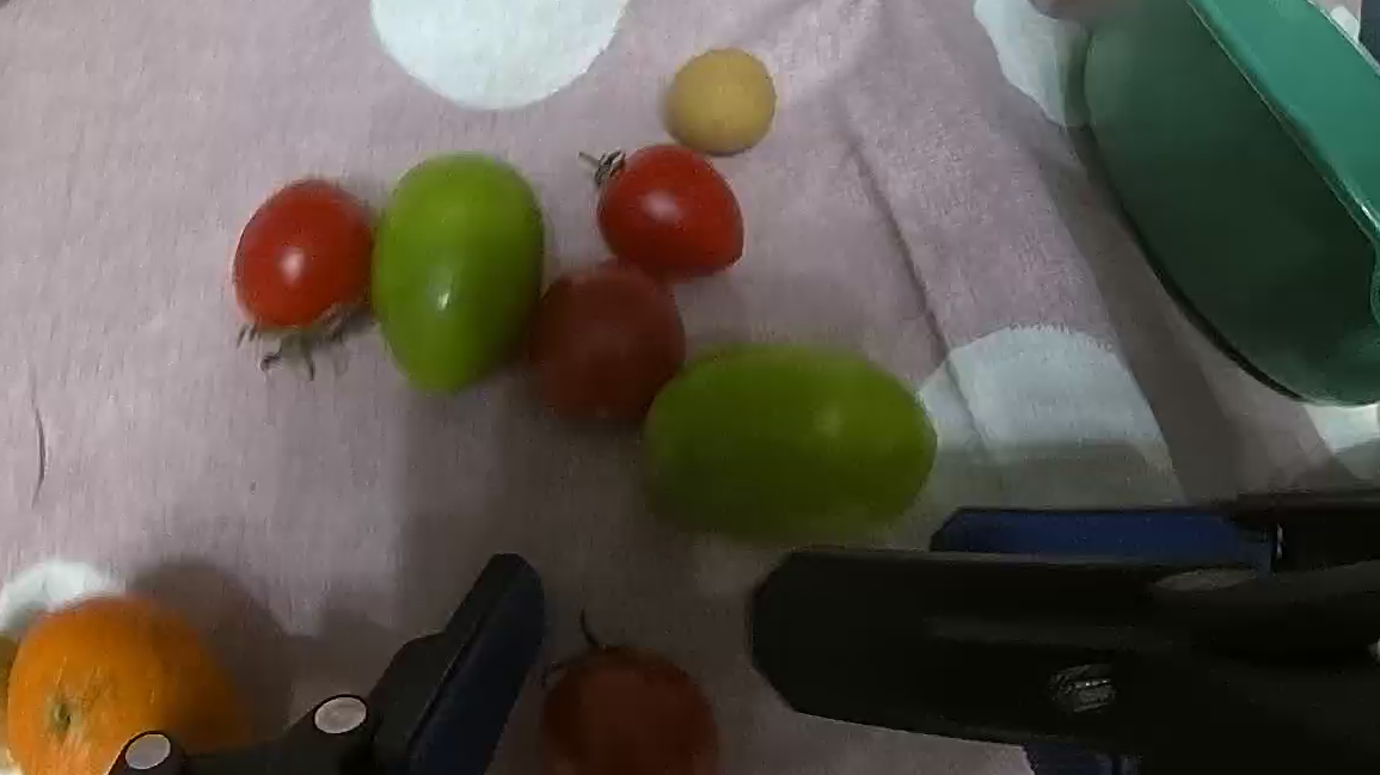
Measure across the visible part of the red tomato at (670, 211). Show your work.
Actual span ≈ 2.9 cm
Edge pixels: (598, 211), (740, 211)
Span in the image = 740 - 598 = 142 px
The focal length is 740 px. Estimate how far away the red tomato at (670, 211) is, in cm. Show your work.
Depth = focal length × actual span / span in the image = 740 × 2.9 / 142 = 15.1 cm
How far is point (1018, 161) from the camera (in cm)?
16.3
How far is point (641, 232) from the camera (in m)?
0.143
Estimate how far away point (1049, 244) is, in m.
0.153
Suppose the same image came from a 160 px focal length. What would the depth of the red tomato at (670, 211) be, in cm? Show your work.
Depth = focal length × actual span / span in the image = 160 × 2.9 / 142 = 3.3 cm
